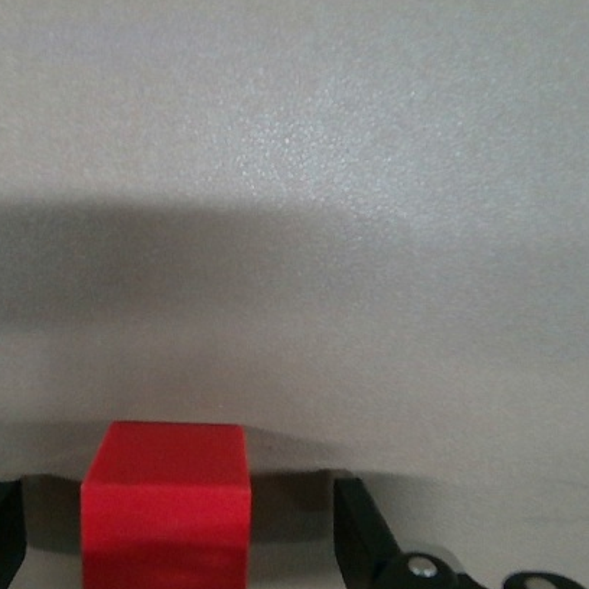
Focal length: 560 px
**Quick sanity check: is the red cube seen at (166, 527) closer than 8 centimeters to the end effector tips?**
Yes

